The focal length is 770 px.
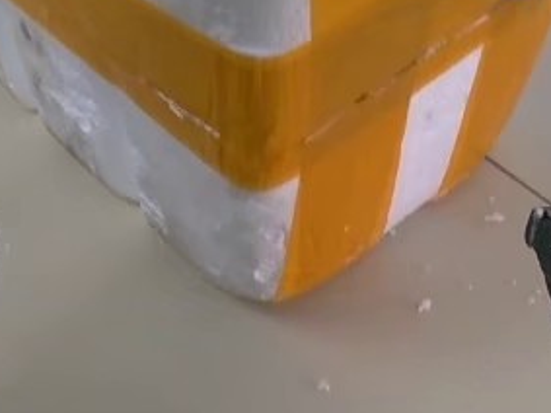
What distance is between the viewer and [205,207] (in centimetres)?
25.3

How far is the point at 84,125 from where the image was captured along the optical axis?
0.989 ft

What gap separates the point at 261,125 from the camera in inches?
7.87

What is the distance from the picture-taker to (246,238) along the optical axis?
0.250m

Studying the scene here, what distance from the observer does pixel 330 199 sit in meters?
0.252

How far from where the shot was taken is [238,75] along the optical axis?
18.9cm

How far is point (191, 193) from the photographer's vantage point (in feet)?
0.836
